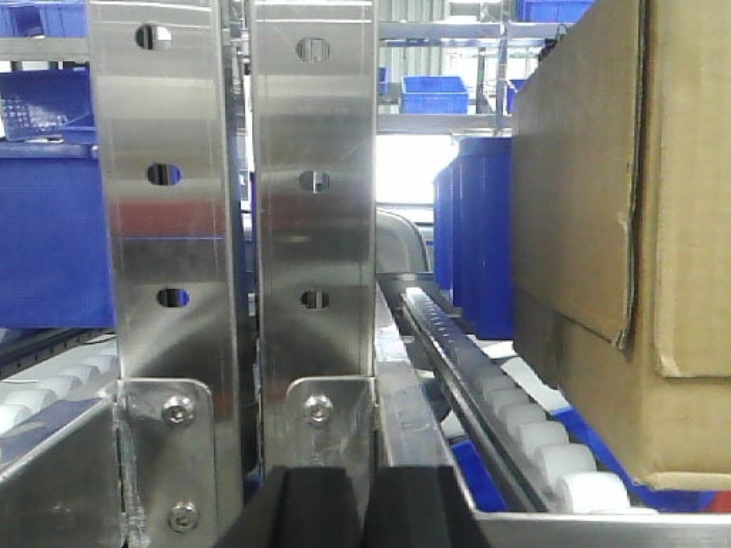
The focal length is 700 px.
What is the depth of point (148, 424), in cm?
28.9
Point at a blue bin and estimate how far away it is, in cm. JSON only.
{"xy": [9, 241], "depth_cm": 64.8}
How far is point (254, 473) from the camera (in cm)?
30.4
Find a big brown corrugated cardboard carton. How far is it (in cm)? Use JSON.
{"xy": [667, 127], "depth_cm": 26.3}
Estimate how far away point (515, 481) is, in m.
0.346
